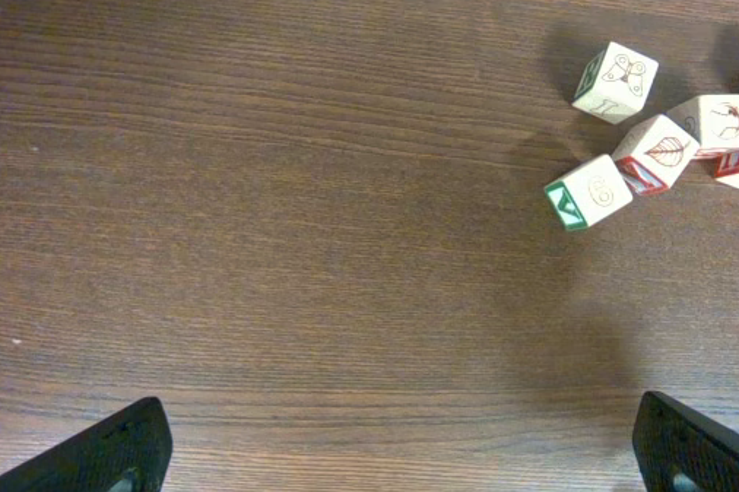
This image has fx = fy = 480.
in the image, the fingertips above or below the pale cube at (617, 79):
below
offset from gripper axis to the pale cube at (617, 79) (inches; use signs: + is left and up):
[-4.6, 1.7]
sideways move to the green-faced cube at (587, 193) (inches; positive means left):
-3.9
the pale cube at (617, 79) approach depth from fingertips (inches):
8.0
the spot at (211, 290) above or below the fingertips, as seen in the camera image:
above
